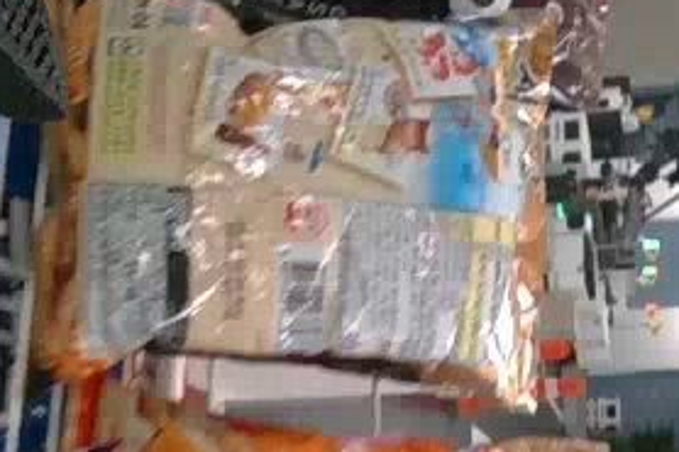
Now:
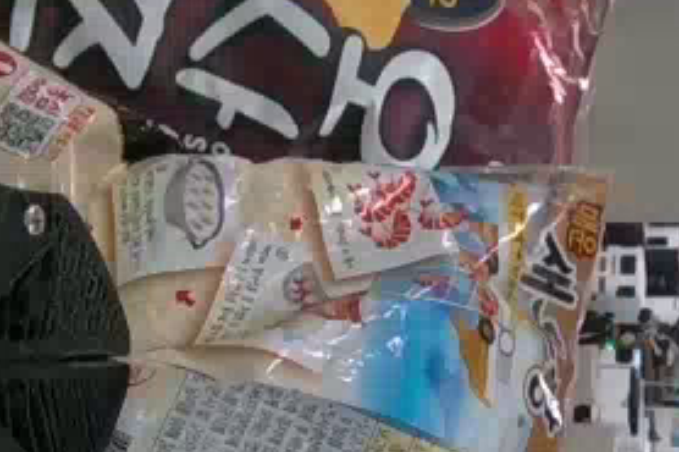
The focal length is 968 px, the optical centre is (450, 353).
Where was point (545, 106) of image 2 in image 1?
out of view
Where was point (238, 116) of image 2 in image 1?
out of view
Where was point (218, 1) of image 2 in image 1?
out of view
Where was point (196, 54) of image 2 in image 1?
out of view
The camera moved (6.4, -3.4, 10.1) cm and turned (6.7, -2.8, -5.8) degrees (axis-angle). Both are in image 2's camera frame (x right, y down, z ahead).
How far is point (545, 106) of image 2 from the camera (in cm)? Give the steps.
Match in image 1: out of view, so can't triangulate
Depth by eye ≈ 36.2 cm
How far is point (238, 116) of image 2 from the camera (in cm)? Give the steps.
Match in image 1: out of view, so can't triangulate
Depth by eye ≈ 32.3 cm
